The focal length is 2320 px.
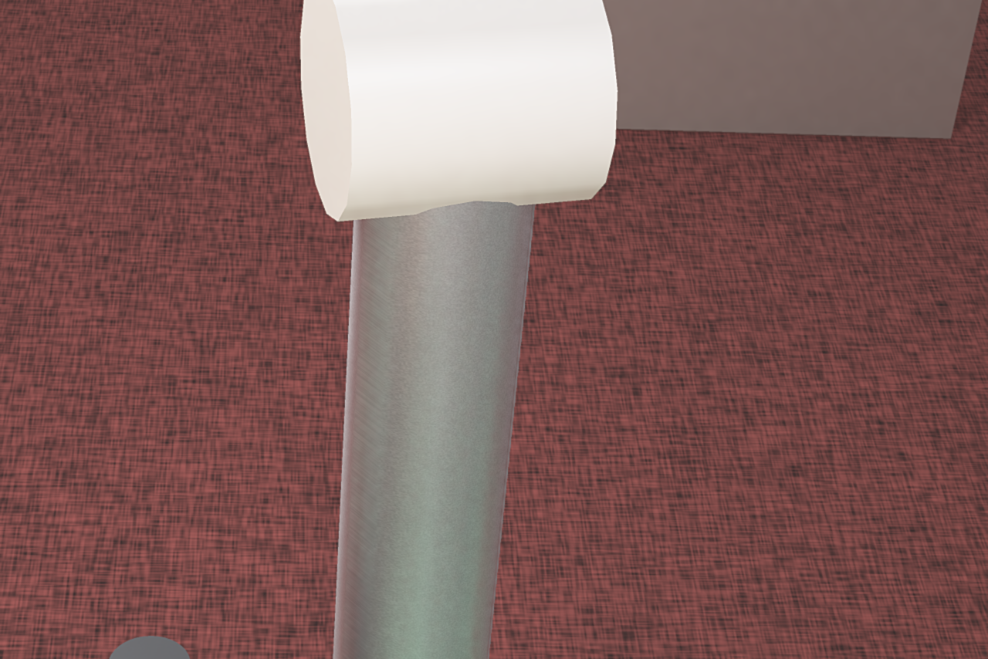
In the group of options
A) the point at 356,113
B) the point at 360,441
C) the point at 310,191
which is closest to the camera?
the point at 356,113

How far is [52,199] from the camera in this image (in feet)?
8.907

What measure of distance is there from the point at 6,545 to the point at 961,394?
1038mm

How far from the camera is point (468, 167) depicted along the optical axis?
0.705 m

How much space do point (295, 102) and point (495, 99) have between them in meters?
2.261

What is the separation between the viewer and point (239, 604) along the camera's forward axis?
2.189 m

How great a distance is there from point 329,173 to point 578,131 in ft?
0.264

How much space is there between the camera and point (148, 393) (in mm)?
2435

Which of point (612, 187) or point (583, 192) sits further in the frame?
point (612, 187)

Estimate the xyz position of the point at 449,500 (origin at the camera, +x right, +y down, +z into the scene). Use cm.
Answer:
(-1.5, 5.9, 79.6)

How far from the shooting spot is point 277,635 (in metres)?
2.160

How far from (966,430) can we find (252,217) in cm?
85.6

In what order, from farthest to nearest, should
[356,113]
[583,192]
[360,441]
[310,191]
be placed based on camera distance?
[310,191] > [360,441] > [583,192] > [356,113]

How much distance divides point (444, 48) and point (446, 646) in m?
0.247

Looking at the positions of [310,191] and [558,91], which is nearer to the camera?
[558,91]

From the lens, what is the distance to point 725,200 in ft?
9.262

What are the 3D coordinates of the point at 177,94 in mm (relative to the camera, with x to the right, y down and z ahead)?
(-399, -297, 2926)

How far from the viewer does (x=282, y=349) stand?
251.4 centimetres

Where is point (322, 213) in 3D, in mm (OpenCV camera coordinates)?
(-203, -137, 2734)

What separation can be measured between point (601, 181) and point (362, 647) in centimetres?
21.8

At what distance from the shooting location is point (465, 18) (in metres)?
0.699

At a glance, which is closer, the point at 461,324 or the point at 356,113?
the point at 356,113

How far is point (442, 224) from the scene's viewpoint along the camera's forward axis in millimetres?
727
